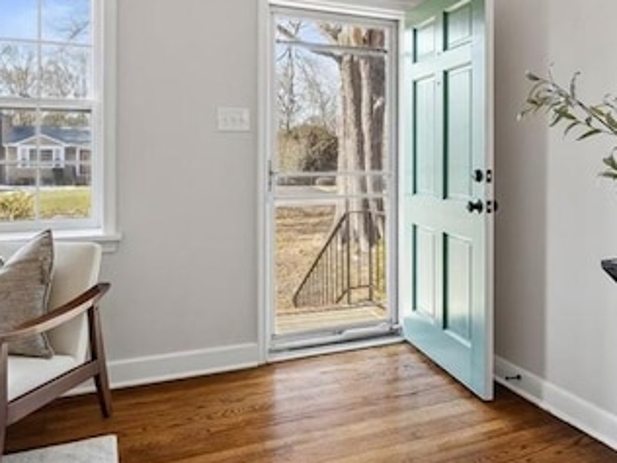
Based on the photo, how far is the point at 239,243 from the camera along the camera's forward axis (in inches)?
119

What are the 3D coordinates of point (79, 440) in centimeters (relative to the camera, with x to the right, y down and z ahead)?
(-91, 82, 236)

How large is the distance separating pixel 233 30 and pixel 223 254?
4.01 ft

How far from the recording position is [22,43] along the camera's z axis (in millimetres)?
2742

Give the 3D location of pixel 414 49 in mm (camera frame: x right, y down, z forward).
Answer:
(639, -1089, 3051)

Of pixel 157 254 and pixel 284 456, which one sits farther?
pixel 157 254

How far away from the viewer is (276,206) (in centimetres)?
334

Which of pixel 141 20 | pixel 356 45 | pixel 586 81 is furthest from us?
pixel 356 45

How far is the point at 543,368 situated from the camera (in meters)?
2.52

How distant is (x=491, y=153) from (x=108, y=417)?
82.1 inches

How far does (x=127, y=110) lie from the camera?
2.74 m

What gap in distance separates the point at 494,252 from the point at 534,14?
1.21 metres

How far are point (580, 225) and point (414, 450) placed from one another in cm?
115

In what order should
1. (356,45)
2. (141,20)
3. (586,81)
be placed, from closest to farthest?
(586,81), (141,20), (356,45)

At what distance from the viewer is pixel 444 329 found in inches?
114

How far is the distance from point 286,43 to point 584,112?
1.84 m

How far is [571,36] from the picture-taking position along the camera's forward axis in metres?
2.17

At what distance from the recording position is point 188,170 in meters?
2.88

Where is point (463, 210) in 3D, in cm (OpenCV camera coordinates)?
(78, -12, 262)

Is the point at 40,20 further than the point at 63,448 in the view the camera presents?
Yes

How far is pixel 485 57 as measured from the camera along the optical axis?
7.72ft

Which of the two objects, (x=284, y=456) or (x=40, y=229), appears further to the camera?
(x=40, y=229)

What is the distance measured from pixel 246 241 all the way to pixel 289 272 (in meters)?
0.77
